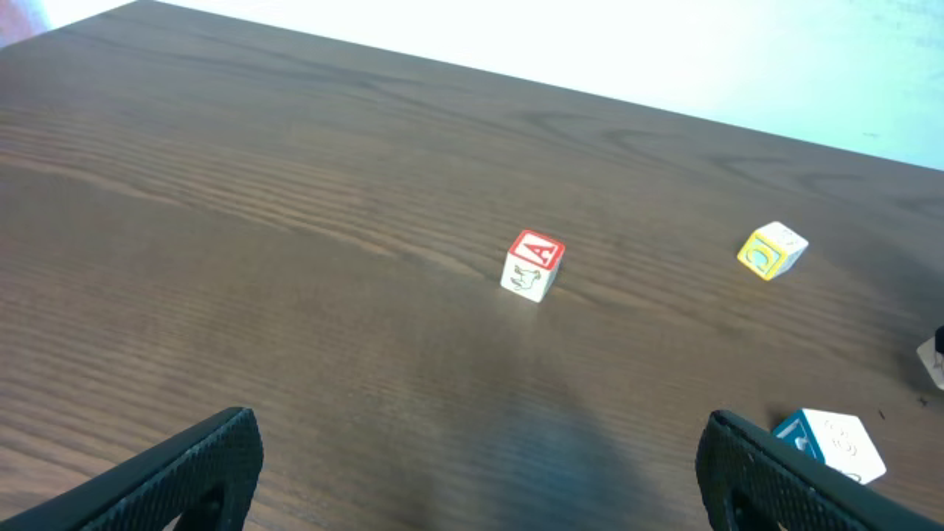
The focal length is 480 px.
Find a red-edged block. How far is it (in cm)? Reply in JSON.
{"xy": [533, 260], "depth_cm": 30.5}
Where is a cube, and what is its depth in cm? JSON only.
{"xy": [828, 435], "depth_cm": 24.2}
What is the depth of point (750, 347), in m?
0.320
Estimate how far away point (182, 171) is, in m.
0.369
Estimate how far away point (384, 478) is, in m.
0.227
